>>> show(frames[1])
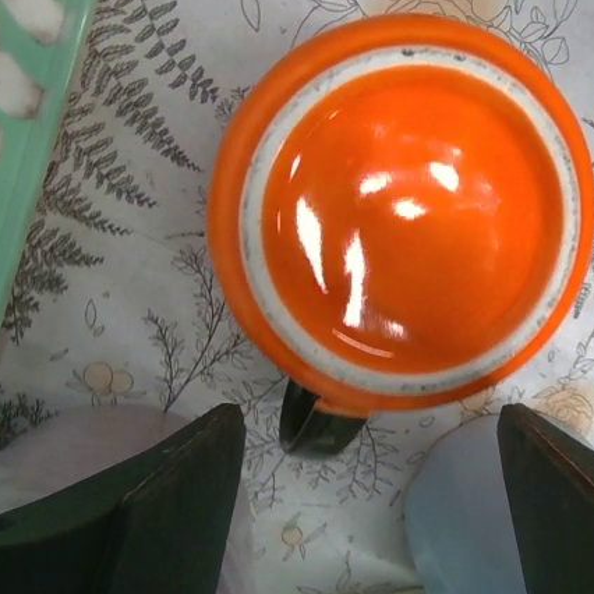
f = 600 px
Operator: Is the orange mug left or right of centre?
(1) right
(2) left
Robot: (1)
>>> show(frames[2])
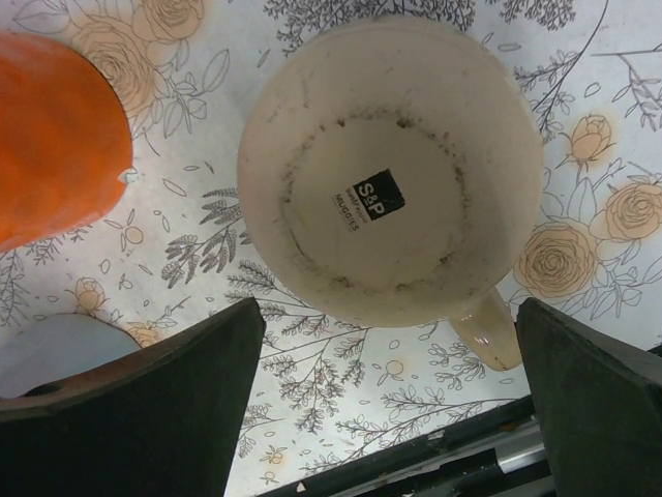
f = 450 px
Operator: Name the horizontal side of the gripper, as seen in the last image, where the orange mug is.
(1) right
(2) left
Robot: (2)
